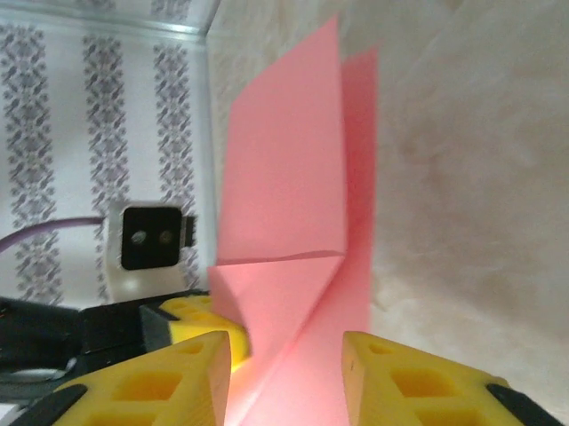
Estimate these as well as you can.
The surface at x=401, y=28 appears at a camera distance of 8.4 inches.
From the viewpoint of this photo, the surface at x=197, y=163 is 30.8 inches away.
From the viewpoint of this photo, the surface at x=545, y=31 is 5.6 inches away.
